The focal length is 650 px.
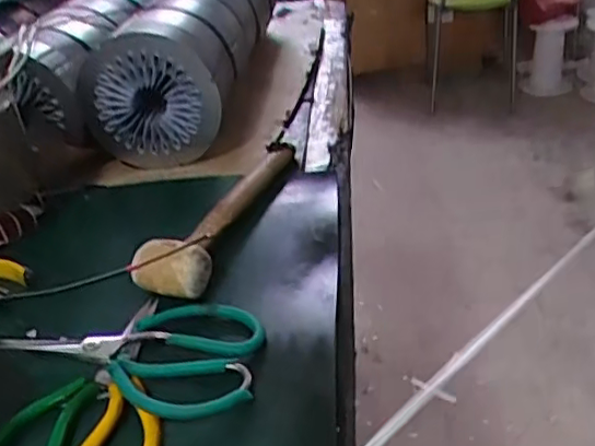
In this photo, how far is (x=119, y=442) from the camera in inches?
16.88

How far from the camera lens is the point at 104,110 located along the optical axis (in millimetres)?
736

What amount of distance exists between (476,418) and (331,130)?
858mm

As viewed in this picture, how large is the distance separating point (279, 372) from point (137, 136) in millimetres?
397

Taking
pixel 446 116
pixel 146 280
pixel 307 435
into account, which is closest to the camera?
pixel 307 435

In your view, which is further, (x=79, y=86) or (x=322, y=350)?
(x=79, y=86)

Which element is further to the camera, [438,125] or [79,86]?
[438,125]

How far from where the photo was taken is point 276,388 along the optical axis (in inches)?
17.32

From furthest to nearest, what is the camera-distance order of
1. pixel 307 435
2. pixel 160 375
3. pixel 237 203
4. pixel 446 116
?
pixel 446 116
pixel 237 203
pixel 160 375
pixel 307 435

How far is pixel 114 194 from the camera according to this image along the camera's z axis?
74.0 cm

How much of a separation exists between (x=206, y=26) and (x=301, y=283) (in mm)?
379

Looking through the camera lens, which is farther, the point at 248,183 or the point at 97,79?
the point at 97,79

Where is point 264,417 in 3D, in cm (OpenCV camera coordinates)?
(-2.1, 12.5, 42.2)

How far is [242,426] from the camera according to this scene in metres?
0.415

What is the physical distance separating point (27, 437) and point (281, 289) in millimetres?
215

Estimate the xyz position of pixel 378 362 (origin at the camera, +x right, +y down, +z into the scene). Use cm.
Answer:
(20.2, 34.5, 160.9)

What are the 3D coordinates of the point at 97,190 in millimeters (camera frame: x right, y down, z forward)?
(-224, -36, 742)

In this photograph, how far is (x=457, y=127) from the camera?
2.385 metres

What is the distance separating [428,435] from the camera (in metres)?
1.376

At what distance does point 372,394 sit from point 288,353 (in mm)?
1110

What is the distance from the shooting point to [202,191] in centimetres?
72.6

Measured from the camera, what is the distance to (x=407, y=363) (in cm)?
165.7

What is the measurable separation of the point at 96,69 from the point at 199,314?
0.343 meters
